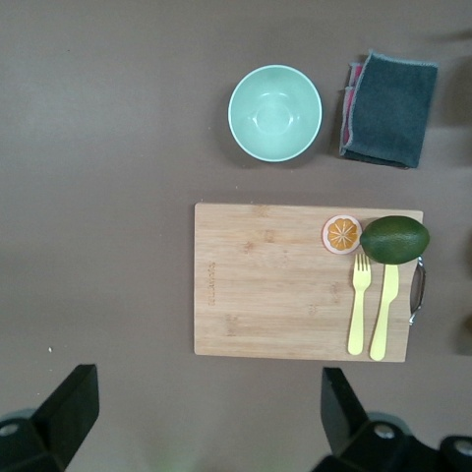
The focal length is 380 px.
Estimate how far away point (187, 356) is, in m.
0.61
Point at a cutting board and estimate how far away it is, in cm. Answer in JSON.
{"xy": [300, 280], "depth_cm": 56.5}
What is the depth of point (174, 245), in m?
0.58
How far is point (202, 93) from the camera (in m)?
0.54
